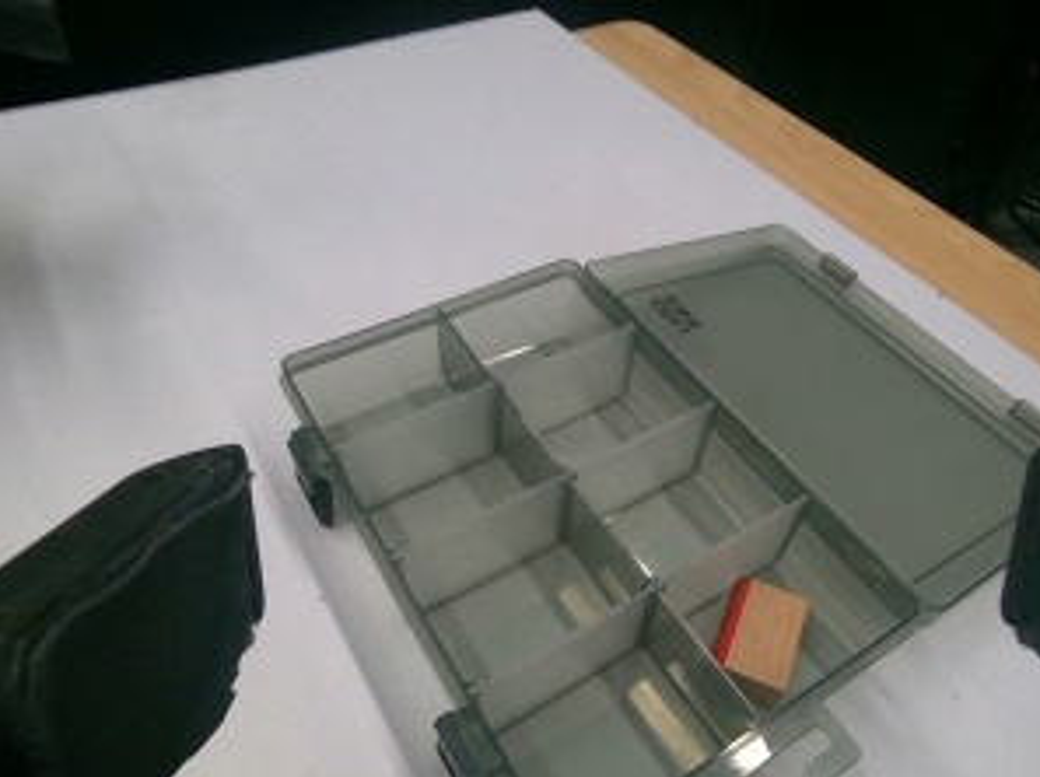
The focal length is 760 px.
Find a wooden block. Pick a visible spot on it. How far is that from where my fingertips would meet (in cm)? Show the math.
Where the fingertips would meet: pixel (622, 464), depth ≈ 11.2 cm
Wooden block: pixel (761, 624), depth ≈ 24.7 cm
Ahead = object depth − fingertip depth = 24.7 − 11.2 = 13.5 cm
Right of the fingertips ≈ 5.6 cm
Down from the fingertips ≈ 6.0 cm
Distance = √(ahead² + right² + down²) = √(13.5² + 5.6² + 6.0²) = 15.8 cm
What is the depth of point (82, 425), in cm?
30.8
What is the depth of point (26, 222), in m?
0.392
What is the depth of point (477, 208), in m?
0.423
